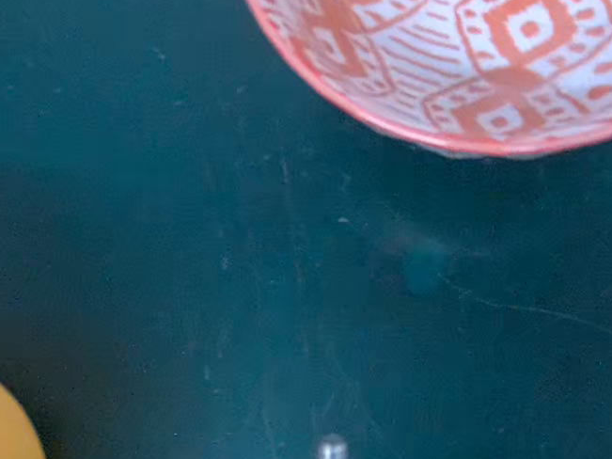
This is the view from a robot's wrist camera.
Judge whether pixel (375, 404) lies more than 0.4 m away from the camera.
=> nope
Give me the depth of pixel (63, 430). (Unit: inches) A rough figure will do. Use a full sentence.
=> Pixel (63, 430) sits 7 in from the camera.
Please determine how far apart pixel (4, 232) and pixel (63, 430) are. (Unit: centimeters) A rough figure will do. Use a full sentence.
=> distance from pixel (4, 232) to pixel (63, 430) is roughly 6 cm
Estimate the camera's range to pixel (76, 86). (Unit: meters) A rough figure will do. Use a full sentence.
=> The distance from the camera to pixel (76, 86) is 0.21 m.
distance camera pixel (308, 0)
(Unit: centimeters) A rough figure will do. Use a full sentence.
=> Pixel (308, 0) has a depth from the camera of 16 cm.
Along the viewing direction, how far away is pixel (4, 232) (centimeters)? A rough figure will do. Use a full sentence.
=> From where the picture was taken, pixel (4, 232) is about 20 cm away.
